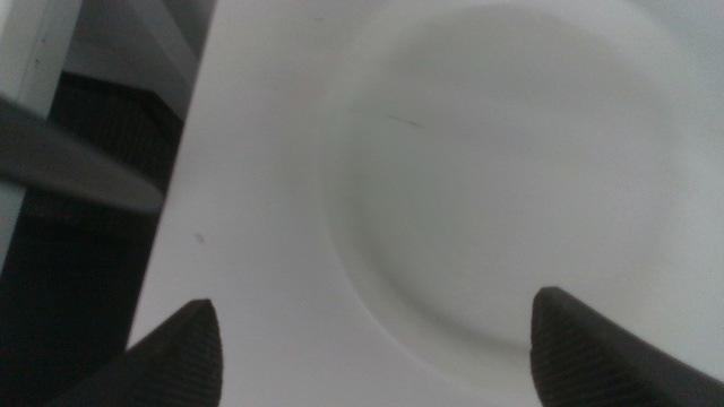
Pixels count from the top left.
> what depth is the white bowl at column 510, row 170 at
23.1 cm
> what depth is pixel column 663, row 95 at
23.8 cm
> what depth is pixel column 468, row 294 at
22.0 cm
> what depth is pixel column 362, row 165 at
22.3 cm
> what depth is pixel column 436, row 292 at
21.9 cm
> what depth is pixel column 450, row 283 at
22.0 cm
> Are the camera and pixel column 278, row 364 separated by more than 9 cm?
yes
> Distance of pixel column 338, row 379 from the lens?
21.1 cm
